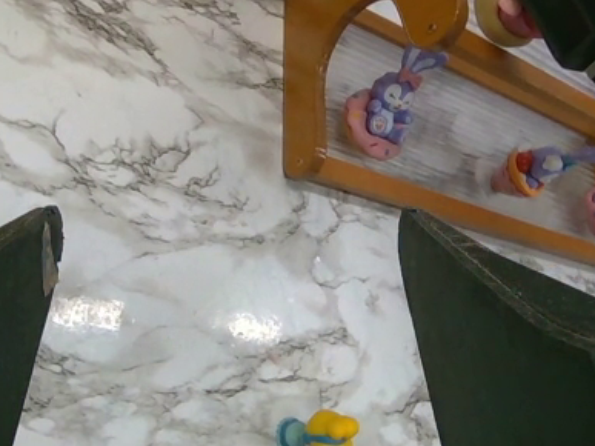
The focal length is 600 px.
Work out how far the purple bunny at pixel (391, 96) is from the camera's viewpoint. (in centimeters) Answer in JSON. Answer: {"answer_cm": 47.9}
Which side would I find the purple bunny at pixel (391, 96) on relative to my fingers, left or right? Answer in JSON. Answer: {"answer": "right"}
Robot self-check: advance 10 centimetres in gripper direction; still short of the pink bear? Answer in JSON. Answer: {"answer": true}
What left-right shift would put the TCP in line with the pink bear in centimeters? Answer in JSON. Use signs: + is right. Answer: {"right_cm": 16.9}
